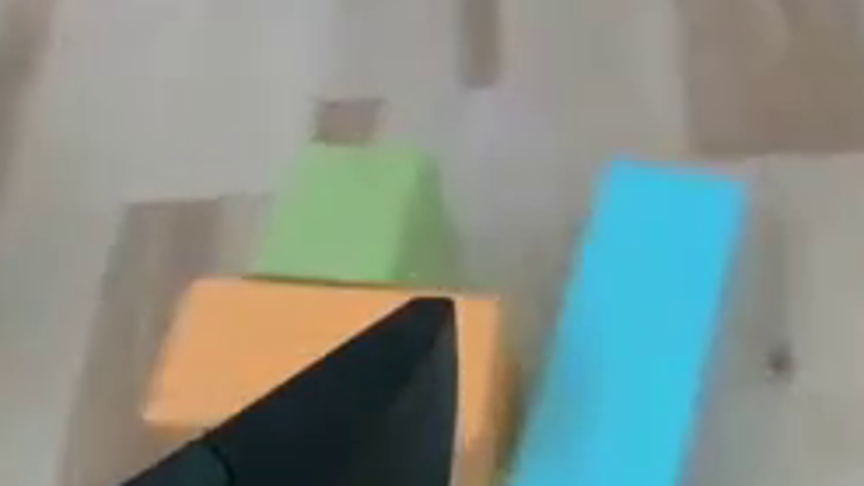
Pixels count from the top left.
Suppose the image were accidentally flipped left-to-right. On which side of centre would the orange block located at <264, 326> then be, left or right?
Right

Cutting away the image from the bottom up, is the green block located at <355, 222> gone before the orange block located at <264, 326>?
No

